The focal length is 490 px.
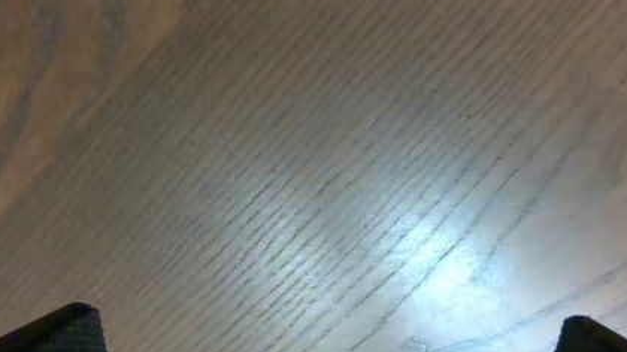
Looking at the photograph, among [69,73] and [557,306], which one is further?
[557,306]

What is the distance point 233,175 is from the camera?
8.05 inches

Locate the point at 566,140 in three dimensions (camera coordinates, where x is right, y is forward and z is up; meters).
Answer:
(0.108, 0.203, 0.015)

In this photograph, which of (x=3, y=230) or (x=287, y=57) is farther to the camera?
(x=3, y=230)

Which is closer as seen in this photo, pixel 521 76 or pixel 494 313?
pixel 521 76

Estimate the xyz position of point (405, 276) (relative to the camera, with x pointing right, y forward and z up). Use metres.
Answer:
(0.043, 0.228, -0.047)

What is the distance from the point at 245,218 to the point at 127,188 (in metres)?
0.051

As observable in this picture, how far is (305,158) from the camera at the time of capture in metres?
0.202

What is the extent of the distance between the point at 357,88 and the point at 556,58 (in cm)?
8.0

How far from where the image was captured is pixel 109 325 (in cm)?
23.4

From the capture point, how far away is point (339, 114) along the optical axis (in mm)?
195

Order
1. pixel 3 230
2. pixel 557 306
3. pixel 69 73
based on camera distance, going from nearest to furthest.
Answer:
pixel 69 73 → pixel 3 230 → pixel 557 306

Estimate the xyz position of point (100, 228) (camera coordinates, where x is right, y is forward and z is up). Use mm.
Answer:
(-92, 212, -23)

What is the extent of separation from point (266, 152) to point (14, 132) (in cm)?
10.0

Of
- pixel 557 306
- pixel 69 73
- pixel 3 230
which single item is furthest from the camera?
pixel 557 306

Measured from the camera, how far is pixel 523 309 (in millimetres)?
239

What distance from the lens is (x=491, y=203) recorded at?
214 mm

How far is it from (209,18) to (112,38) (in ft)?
0.121

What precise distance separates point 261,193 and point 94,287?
9.1 centimetres

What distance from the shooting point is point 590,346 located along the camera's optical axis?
0.269 feet

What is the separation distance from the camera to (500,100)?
195mm

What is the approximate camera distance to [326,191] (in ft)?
0.685

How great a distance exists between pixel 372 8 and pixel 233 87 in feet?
0.200
